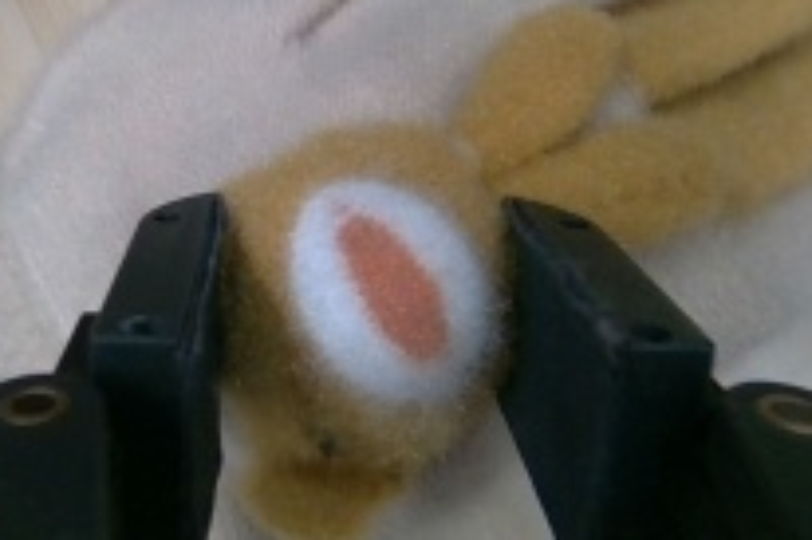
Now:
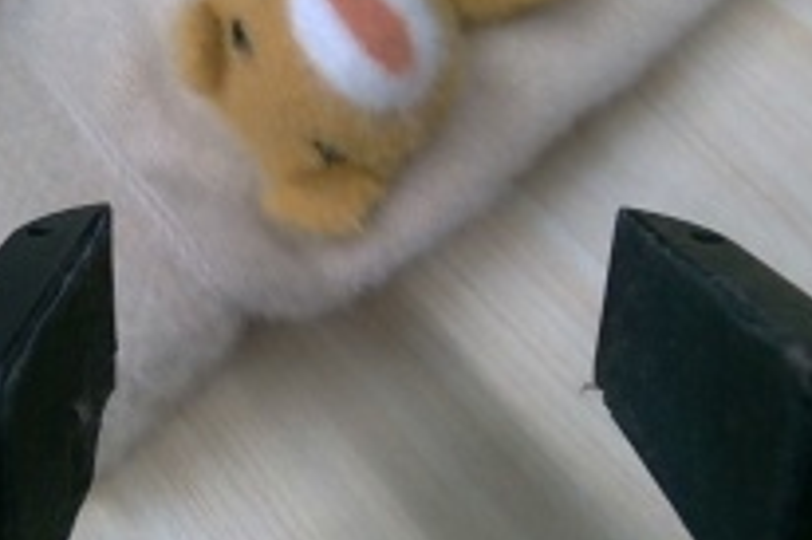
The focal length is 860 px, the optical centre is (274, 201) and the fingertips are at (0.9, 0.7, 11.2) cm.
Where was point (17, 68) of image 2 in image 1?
[9, 257]
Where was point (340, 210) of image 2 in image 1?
[331, 526]
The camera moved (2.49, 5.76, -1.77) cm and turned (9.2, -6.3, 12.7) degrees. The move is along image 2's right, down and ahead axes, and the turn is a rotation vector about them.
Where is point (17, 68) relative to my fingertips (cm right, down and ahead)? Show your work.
Same point in image 1: (9, 257)
Lens distortion: small
Without the rotation = (9, 257) rotated by (-9.2, 6.3, -12.7) degrees = (137, 441)
Parallax in y = 441 − 68 = 373 px
Pixels from centre = 441 − 201 = 240 px
Depth = (focal length × move down − pixels from centre × move ahead) / parallax = (860 × 5.76 − 240 × (-1.77)) / 373 = (4953.6 − (-424.8)) / 373 = 5378.4 / 373 = 14.4 cm
Right of the camera = (x − centre x) × depth / focal length = (17 − 274) × 14.4 / 860 = -4.3 cm
Down from the camera = (y − centre y) × depth / focal length = (68 − 201) × 14.4 / 860 = -2.2 cm
From the fingertips = (right, down, depth) − fingertips = (-4.3, -2.2, 14.4) − (0.9, 0.7, 11.2) = (-5.2, -2.9, 3.2) cm
Would the fingertips close on that exact spot? no
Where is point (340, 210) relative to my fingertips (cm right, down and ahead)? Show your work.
Same point in image 1: (331, 526)
Lens distortion: small
Without the rotation = (331, 526) rotated by (-9.2, 6.3, -12.7) degrees = (529, 668)
Parallax in y = 668 − 210 = 458 px
Pixels from centre = 668 − 201 = 467 px
Depth = (focal length × move down − pixels from centre × move ahead) / parallax = (860 × 5.76 − 467 × (-1.77)) / 458 = (4953.6 − (-826.59)) / 458 = 5780.19 / 458 = 12.6 cm
Right of the camera = (x − centre x) × depth / focal length = (340 − 274) × 12.6 / 860 = 1.0 cm
Down from the camera = (y − centre y) × depth / focal length = (210 − 201) × 12.6 / 860 = 0.1 cm
From the fingertips = (right, down, depth) − fingertips = (1.0, 0.1, 12.6) − (0.9, 0.7, 11.2) = (0.1, -0.6, 1.4) cm
Would the fingertips close on that exact spot? maybe
